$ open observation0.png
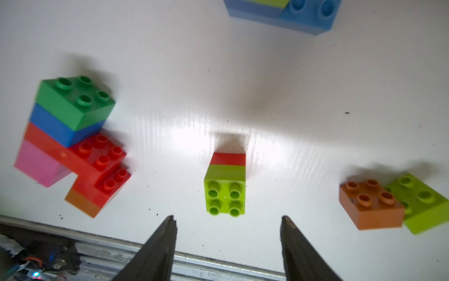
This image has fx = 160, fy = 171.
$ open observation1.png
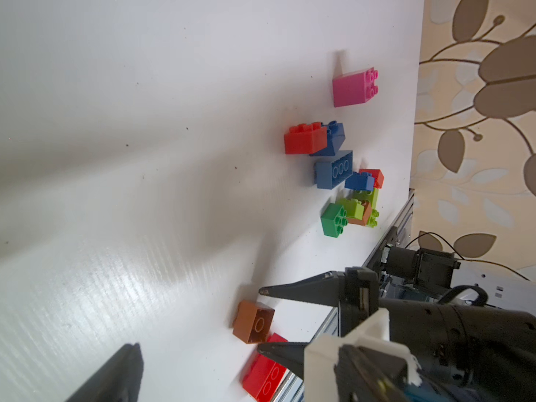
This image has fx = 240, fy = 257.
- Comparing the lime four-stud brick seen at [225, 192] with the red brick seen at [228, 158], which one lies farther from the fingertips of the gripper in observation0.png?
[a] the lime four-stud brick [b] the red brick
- b
